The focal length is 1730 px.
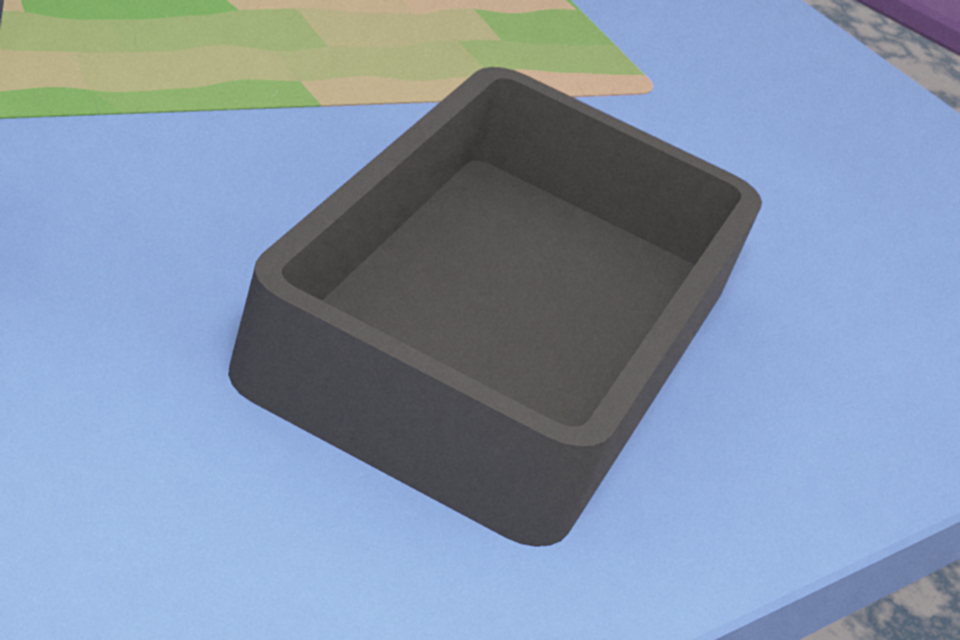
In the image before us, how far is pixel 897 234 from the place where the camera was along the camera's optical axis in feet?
2.258

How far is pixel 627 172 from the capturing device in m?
0.614

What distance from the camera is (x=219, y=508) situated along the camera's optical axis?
46.0 cm

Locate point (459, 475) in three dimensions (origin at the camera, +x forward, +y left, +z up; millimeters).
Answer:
(478, 6, -43)

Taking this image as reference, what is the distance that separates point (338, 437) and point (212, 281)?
7.8 cm

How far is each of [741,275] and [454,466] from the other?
19.2 centimetres

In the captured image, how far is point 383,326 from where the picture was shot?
1.767 feet

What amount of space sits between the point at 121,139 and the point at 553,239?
0.152 metres

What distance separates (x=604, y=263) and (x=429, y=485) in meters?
0.148

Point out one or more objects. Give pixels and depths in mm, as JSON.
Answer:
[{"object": "tray", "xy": [499, 291], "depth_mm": 572}]

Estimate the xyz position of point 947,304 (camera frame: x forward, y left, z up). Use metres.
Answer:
(0.655, -0.177, 0.006)

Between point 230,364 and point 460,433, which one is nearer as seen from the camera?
point 460,433

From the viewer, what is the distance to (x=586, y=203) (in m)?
0.626

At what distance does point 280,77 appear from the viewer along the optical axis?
2.119ft

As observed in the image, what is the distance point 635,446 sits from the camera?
0.532m

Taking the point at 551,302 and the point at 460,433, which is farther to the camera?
the point at 551,302

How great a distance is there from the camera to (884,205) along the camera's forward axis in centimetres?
70.5

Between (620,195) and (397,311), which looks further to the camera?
(620,195)
